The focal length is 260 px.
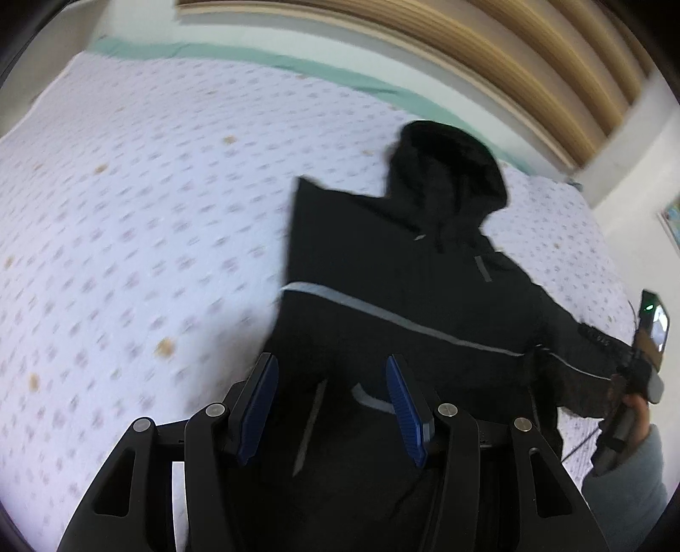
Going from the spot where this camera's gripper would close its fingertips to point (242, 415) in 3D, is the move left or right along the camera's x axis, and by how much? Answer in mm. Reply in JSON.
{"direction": "left", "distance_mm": 29}

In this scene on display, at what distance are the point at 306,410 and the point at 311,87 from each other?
25.17 inches

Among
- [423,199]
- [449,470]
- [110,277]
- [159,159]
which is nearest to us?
[449,470]

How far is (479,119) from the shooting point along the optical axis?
1.958 ft

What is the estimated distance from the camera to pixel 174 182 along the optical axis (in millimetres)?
295

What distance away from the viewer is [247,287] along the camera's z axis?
0.905 feet

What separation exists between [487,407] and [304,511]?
26.7cm

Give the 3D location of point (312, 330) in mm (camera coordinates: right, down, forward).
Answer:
(-23, 41, 264)

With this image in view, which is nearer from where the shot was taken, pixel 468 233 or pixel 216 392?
pixel 216 392

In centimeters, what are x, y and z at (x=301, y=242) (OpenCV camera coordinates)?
(-3.8, -5.4, 29.8)

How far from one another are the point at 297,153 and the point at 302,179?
0.102 metres

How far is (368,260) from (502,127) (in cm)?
74.3

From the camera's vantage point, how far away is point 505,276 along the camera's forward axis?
41.1cm

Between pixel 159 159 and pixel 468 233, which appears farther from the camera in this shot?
pixel 468 233

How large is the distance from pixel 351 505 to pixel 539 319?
451 millimetres

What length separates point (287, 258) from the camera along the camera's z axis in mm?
282

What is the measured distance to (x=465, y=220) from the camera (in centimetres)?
43.1

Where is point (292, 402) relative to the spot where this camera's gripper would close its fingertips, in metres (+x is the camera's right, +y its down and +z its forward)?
(-0.040, 0.069, 0.094)

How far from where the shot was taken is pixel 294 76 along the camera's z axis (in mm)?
468

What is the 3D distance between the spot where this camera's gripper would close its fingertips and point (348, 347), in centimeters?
14.4

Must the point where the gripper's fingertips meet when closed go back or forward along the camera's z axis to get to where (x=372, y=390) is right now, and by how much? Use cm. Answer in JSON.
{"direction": "forward", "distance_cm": 12.6}

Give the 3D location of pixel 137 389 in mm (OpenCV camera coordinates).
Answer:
(-192, 96, 186)

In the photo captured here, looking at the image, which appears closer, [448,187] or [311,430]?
[311,430]

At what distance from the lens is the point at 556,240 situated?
521 millimetres

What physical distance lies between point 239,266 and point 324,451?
0.701 feet

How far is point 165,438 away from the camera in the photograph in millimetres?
62

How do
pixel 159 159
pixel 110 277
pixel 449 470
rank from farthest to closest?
pixel 159 159 > pixel 110 277 > pixel 449 470
